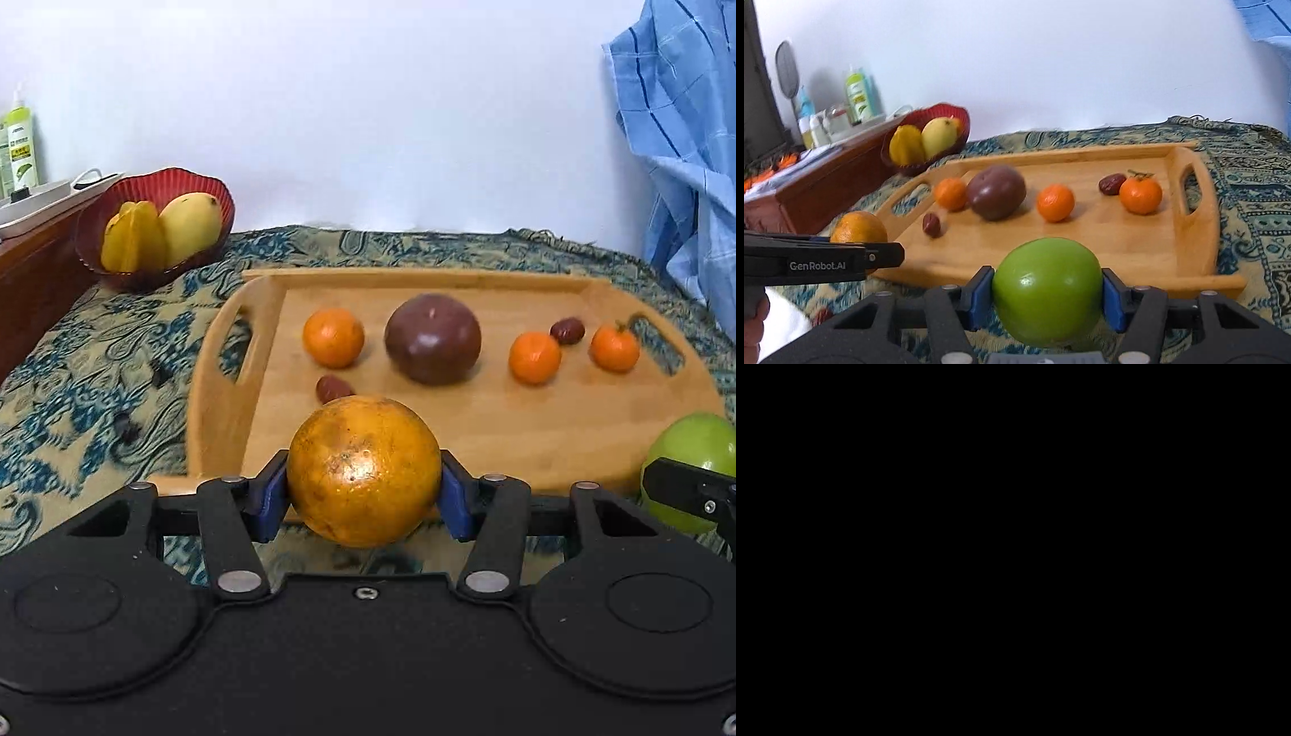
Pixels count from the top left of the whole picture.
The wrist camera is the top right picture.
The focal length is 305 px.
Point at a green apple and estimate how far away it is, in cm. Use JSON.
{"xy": [1048, 290], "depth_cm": 11.1}
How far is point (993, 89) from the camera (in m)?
0.756
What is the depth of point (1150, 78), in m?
0.634
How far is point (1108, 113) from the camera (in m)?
0.701
